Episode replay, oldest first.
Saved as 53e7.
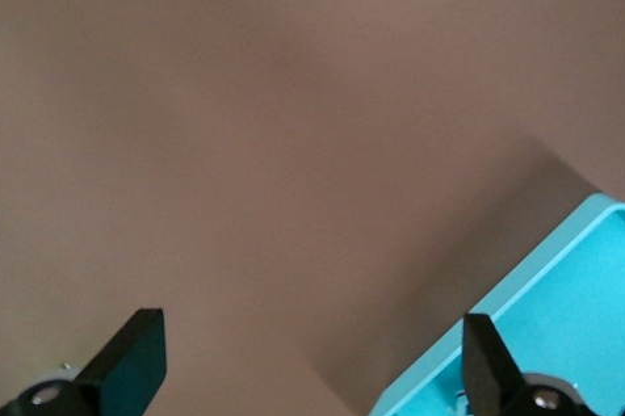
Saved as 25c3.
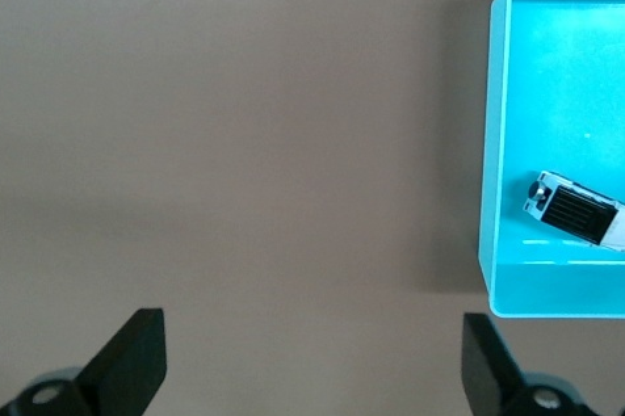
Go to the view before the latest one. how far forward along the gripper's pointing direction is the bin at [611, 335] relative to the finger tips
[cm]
24.7 cm
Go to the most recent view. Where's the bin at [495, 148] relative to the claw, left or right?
right
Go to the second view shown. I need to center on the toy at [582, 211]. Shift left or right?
right
